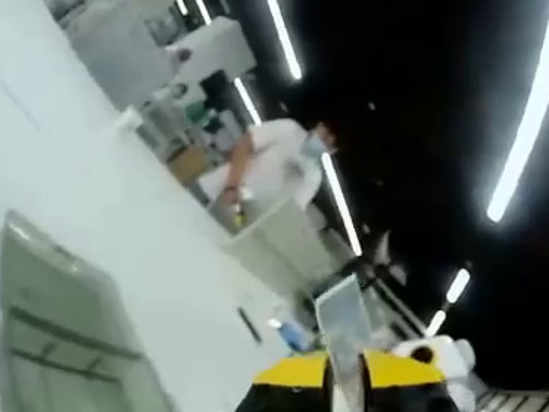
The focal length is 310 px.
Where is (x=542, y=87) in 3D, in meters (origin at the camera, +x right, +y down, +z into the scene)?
(1.400, -0.686, 1.142)

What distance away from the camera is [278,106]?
18.284 ft

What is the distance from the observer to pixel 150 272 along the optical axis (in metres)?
0.54

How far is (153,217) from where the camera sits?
30.15 inches

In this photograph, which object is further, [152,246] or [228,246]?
[228,246]

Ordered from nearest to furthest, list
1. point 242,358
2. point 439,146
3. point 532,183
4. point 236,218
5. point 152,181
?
point 242,358
point 152,181
point 236,218
point 532,183
point 439,146

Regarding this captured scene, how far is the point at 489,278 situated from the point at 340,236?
2853mm

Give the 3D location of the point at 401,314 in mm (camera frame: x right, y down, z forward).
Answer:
(2288, 2021, 5216)

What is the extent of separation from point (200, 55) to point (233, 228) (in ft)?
13.96

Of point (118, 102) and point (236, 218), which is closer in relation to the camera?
point (118, 102)

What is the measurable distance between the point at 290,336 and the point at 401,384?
111.2 cm

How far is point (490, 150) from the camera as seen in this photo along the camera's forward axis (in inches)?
96.37

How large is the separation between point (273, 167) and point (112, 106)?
0.99 metres

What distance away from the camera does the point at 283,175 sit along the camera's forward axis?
1.79 m

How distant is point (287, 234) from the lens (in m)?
1.45

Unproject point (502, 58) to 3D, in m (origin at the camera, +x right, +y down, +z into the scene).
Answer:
(1.719, -1.224, 1.783)

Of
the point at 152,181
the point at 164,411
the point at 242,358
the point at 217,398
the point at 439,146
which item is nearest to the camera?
the point at 164,411

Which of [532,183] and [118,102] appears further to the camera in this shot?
[532,183]

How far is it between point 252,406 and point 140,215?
68.3 cm

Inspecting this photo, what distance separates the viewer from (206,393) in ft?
1.30

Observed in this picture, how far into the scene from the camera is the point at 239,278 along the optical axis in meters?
1.20

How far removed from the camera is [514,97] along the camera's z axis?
1.90 metres

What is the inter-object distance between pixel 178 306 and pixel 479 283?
4.45 m
